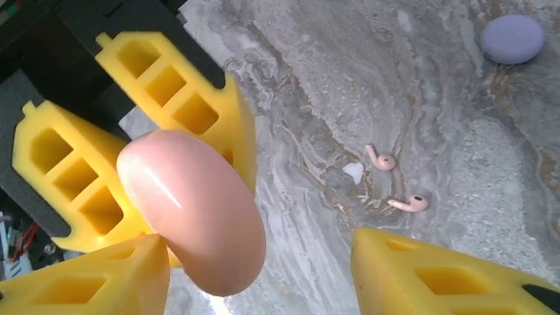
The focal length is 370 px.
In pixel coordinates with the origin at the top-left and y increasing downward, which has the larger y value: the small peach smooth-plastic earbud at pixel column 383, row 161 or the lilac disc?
the small peach smooth-plastic earbud
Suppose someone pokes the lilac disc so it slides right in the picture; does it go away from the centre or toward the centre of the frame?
away from the centre
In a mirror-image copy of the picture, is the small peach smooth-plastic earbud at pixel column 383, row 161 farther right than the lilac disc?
yes
